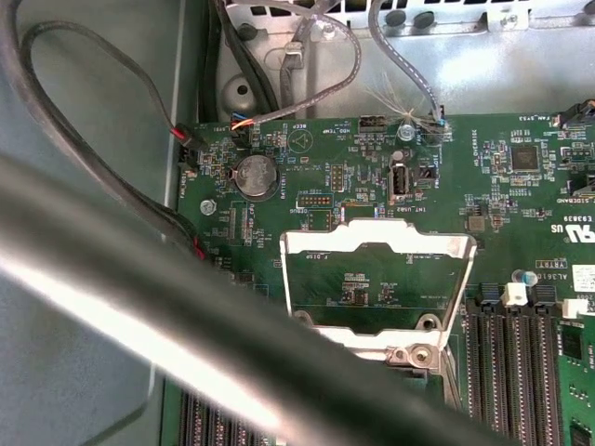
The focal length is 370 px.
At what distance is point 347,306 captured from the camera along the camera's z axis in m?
0.17

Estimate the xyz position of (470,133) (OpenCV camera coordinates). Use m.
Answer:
(0.080, -0.044, 0.169)

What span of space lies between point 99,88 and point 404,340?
5.92 inches

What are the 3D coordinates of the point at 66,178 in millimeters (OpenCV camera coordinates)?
(-70, -15, 111)

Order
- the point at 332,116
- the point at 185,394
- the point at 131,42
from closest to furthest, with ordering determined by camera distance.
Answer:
1. the point at 131,42
2. the point at 185,394
3. the point at 332,116

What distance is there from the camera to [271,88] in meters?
0.20

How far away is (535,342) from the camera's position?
14.9 centimetres

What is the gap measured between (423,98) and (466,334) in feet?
0.39

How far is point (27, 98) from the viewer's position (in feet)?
0.29

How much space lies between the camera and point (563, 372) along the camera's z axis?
142 millimetres

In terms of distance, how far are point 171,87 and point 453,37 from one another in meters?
0.15

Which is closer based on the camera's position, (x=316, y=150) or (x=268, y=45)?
(x=316, y=150)

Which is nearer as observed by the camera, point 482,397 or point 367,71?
point 482,397

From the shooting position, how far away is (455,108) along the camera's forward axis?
186 mm

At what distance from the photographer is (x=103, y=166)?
0.10 metres

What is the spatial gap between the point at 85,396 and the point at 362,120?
15.4cm

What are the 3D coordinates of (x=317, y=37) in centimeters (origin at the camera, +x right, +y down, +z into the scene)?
(1.1, -10.4, 20.0)

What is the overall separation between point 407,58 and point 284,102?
0.226 ft

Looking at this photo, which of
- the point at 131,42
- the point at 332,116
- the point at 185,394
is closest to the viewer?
the point at 131,42

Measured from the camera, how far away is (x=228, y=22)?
0.664ft

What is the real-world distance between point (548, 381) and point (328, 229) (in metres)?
0.11

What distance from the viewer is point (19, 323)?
0.313ft

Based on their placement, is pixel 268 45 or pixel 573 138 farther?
pixel 268 45
